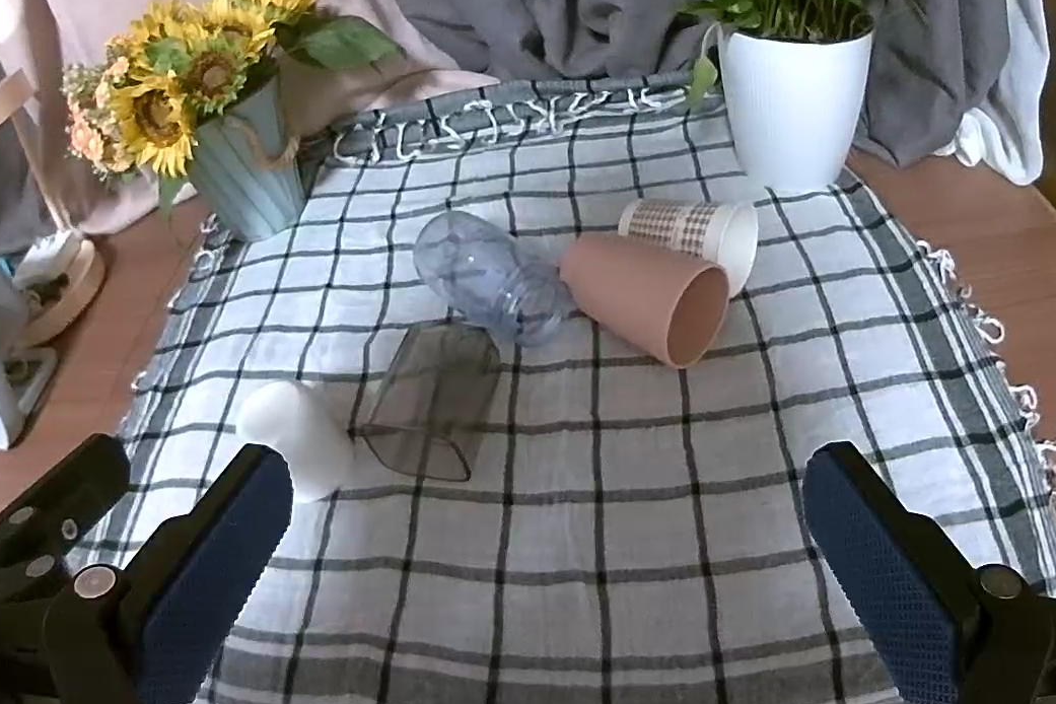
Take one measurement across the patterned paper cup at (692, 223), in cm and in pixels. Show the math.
Actual size: about 9.3 cm
Edges: (652, 200), (755, 259)
Apparent size = sqrt((755 - 652)^2 + (259 - 200)^2) = 119 px
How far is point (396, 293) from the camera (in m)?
0.54
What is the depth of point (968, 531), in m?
0.28
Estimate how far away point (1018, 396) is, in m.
0.34
